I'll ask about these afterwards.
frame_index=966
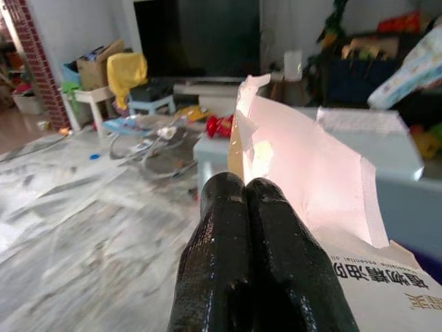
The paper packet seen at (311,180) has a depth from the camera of 155 mm.
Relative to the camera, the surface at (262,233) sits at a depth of 65 mm.
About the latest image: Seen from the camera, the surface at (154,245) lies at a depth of 1236 mm.
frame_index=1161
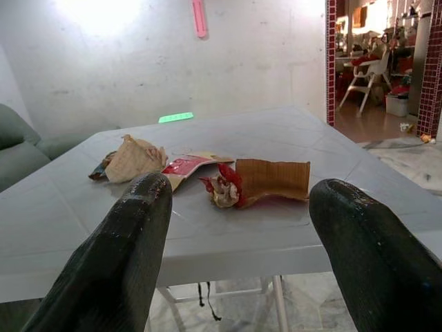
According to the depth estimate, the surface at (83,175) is 637 mm from the camera.
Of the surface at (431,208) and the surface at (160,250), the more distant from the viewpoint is the surface at (431,208).
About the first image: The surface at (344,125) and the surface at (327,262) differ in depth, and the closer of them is the surface at (327,262).
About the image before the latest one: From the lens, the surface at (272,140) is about 144 mm away.
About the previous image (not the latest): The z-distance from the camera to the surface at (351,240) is 141 mm.
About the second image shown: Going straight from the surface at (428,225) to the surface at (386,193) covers 77 mm.
